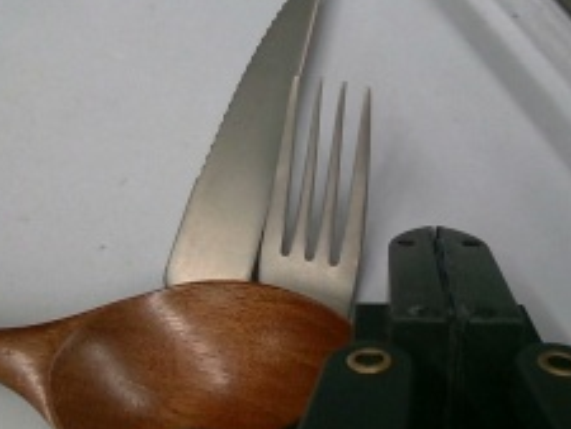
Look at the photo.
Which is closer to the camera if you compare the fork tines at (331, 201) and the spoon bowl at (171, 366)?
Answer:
The spoon bowl.
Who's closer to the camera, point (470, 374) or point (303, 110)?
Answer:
Point (470, 374).
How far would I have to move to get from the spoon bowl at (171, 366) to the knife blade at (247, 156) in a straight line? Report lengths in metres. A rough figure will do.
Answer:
0.06 metres.
